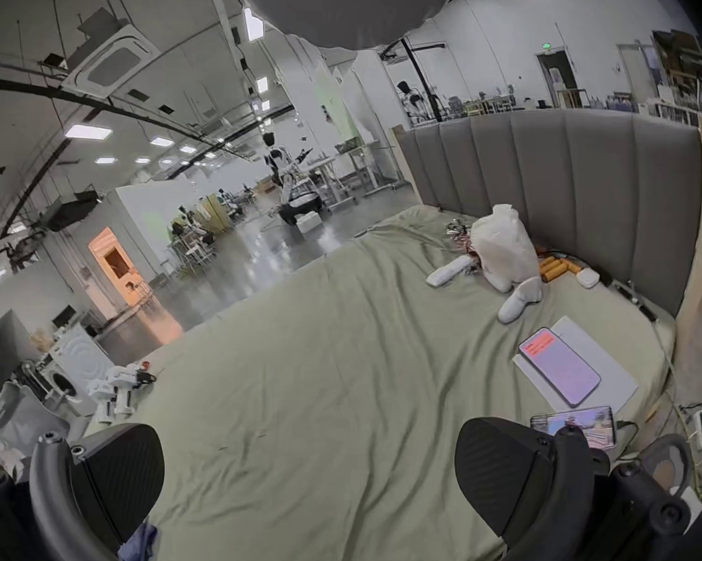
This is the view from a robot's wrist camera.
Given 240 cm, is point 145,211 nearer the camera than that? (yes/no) No.
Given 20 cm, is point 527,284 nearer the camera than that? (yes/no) No.
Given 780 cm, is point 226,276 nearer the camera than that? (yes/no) Yes.
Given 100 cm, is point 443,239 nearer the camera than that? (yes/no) Yes.
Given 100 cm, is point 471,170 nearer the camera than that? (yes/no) Yes.
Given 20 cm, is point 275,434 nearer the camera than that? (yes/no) No.
